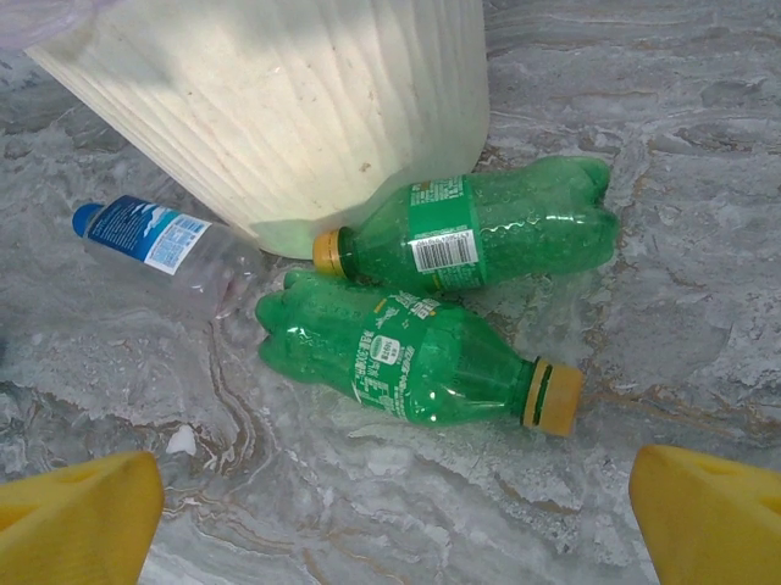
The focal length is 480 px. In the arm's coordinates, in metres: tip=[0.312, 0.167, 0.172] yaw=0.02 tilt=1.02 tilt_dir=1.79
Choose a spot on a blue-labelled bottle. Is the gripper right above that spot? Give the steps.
Blue-labelled bottle: pixel (165, 238)
Going straight down, the gripper lands at: (500, 532)
Gap right in the image: about -0.180 m
Gap up in the image: about 0.168 m
Image right, in the arm's axes = (cos(yaw), sin(yaw)) = (cos(0.02), sin(0.02)) = (1.000, 0.020)
Image up, in the arm's axes = (-sin(yaw), cos(yaw)) = (-0.020, 1.000)
Move = gap right * image right + gap up * image up = -0.180 * (1.000, 0.020) + 0.168 * (-0.020, 1.000) = (-0.183, 0.164) m
New position = tip + move = (0.312, 0.167) + (-0.183, 0.164) = (0.129, 0.331) m
Length of the move = sqrt((-0.183)^2 + 0.164^2) = 0.246 m
Lined up (within 0.02 m)? 0.246 >= 0.02, so no
